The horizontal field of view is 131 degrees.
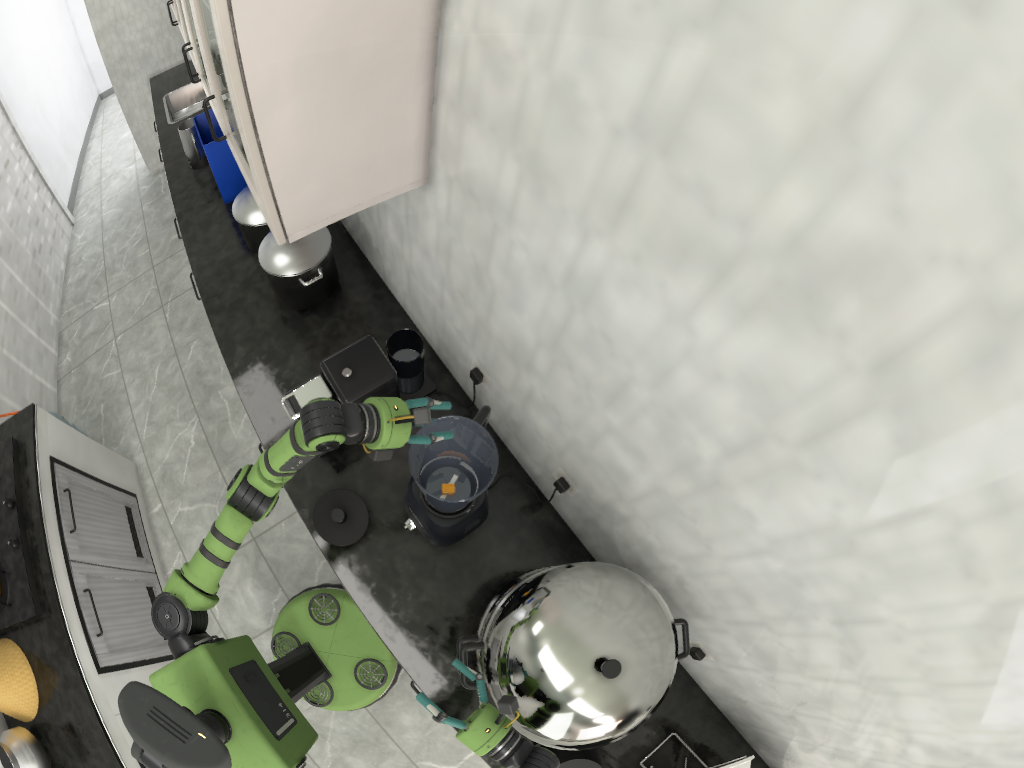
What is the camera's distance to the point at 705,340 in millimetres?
500

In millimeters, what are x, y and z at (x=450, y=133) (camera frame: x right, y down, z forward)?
(-107, -437, 691)

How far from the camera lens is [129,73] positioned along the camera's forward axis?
180.9 centimetres

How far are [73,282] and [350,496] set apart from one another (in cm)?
316.5

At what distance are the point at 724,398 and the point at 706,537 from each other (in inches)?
12.45

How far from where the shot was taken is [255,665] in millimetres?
662

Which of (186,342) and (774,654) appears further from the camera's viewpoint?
(186,342)

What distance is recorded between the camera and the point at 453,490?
96.7cm

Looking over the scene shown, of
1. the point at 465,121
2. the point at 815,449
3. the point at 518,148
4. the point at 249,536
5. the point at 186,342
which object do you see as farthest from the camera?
the point at 186,342

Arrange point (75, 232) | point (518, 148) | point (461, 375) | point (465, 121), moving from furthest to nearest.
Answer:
point (75, 232) → point (461, 375) → point (465, 121) → point (518, 148)

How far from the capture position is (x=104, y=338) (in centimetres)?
202.0

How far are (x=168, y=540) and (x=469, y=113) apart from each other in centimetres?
231.4

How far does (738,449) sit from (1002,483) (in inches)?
13.77

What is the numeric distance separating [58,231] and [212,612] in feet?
10.43

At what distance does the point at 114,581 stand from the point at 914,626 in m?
2.36

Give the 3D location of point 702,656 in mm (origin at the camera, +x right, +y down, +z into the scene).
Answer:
(488, 699, 926)

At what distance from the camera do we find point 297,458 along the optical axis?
2.076 ft

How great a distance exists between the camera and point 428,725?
5.185 feet

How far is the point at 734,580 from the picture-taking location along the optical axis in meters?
0.69

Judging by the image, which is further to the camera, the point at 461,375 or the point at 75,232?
the point at 75,232

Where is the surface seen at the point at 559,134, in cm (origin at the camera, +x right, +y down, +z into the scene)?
(6.0, -31.7, 50.5)

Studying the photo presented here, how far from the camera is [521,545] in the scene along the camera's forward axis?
1.20 metres

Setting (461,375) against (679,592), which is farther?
(461,375)
